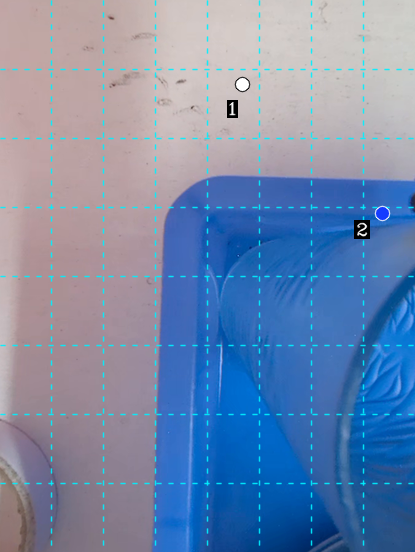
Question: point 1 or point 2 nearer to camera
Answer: point 2

